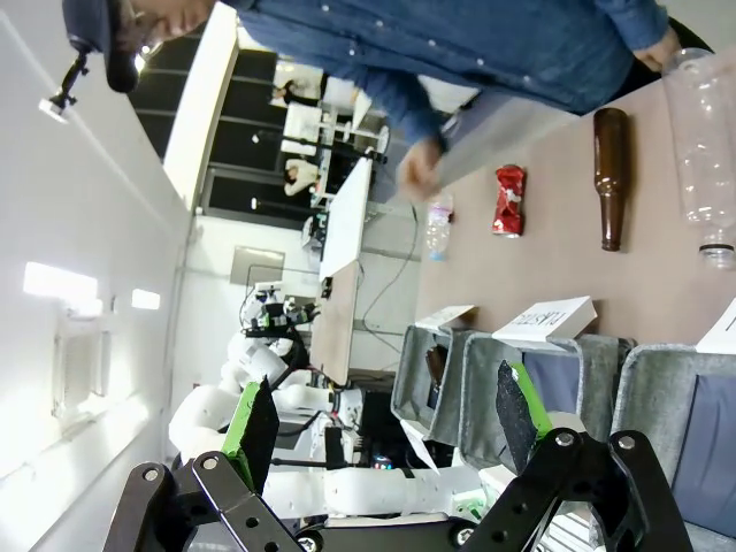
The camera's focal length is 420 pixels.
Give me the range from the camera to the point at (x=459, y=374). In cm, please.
Around 74.1 cm.
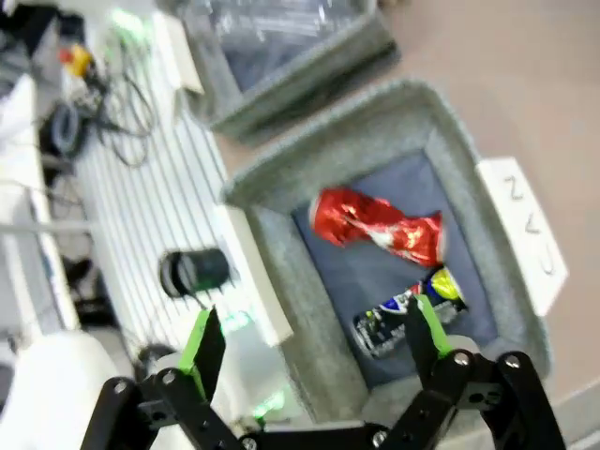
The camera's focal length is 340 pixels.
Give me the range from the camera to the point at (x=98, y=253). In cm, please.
Around 73.9 cm.
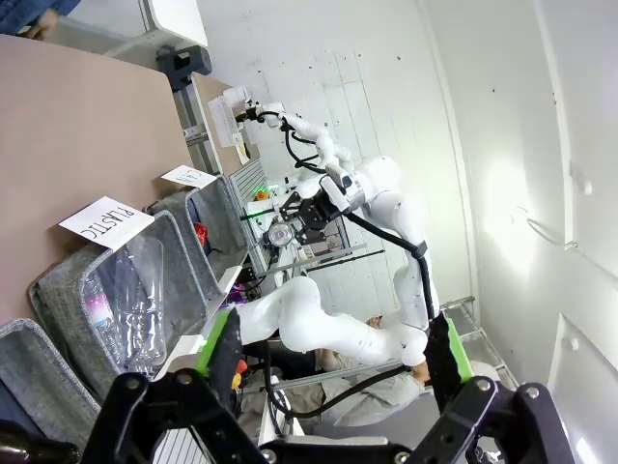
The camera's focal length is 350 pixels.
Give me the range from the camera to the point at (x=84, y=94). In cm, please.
Around 50.3 cm.
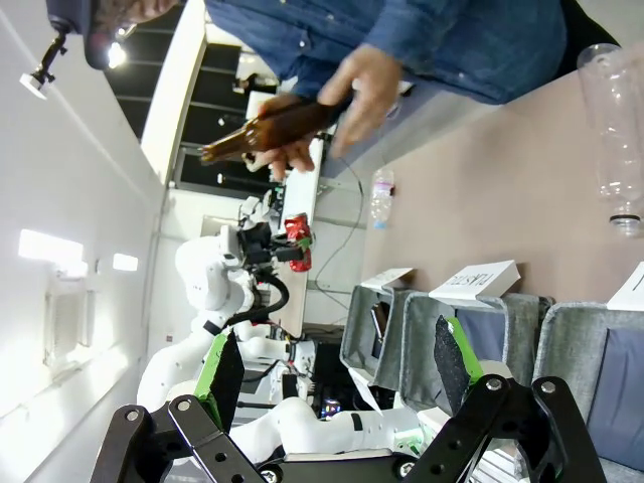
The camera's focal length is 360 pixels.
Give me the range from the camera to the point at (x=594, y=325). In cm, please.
Around 35.2 cm.
